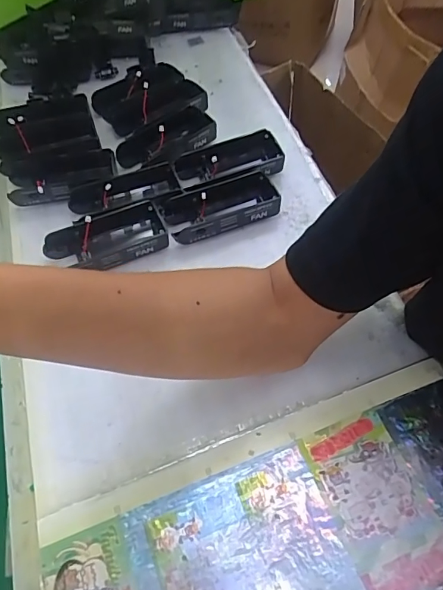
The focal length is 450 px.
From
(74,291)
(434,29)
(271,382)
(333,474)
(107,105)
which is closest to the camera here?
(74,291)

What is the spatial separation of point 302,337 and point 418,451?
119mm

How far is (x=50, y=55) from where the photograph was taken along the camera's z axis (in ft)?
1.747

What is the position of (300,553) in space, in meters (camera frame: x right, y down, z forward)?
(0.052, 0.169, 0.296)

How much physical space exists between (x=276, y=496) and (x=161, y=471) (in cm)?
8.3

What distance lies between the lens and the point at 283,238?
1.433 feet

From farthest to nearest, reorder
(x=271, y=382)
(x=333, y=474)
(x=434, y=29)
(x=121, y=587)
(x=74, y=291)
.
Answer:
(x=434, y=29), (x=271, y=382), (x=333, y=474), (x=121, y=587), (x=74, y=291)

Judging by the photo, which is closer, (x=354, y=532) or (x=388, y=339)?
(x=354, y=532)

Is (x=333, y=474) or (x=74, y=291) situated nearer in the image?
(x=74, y=291)

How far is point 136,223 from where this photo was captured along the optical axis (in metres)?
0.443

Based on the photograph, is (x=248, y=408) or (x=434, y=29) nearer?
(x=248, y=408)

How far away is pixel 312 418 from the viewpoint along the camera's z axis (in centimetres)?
34.2

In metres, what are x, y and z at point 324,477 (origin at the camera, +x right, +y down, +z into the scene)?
(0.073, 0.129, 0.320)

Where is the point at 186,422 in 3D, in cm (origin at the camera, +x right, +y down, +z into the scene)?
(-2.7, 9.7, 34.5)

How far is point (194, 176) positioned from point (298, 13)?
1292 millimetres

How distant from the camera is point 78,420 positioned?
13.70 inches

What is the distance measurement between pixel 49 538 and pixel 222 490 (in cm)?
11.8

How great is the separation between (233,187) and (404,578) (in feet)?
1.129

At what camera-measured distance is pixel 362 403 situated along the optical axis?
34.9 cm

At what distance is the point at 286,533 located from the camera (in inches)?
11.91

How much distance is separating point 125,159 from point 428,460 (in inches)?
15.63

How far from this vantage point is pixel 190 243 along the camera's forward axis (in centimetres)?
42.7

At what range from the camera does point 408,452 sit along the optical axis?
0.328 m
